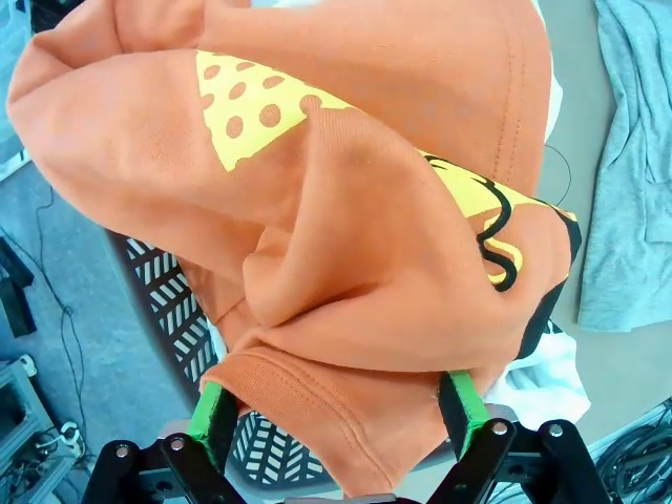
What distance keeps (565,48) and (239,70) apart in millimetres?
314

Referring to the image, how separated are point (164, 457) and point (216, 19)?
0.165 meters

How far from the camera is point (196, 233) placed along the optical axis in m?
0.139

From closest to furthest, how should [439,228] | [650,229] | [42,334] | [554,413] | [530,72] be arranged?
[439,228]
[530,72]
[554,413]
[650,229]
[42,334]

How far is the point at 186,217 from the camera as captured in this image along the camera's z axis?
13.4 cm

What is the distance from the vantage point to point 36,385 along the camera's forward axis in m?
1.406

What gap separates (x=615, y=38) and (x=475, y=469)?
1.257 ft

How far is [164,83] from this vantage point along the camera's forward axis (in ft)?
0.376

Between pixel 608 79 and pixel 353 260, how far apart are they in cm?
34.8

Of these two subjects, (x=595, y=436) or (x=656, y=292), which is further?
(x=595, y=436)

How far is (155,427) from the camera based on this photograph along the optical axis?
141.7cm

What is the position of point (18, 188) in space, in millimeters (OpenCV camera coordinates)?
(-1329, -271, 1182)

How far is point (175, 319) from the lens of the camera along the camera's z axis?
0.226 meters

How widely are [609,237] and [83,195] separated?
0.398m

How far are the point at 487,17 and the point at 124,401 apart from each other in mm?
1765

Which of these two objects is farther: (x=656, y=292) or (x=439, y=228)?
(x=656, y=292)

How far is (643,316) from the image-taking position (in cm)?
29.7

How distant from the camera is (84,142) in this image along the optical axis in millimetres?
114

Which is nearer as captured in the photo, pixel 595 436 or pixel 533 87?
pixel 533 87

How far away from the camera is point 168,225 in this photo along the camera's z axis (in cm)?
13.7

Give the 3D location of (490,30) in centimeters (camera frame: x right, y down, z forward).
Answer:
(5.9, -8.4, 11.7)

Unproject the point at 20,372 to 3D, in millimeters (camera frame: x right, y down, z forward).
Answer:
(-1473, 561, 1275)

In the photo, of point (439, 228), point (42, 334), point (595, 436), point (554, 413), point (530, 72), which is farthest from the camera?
point (42, 334)
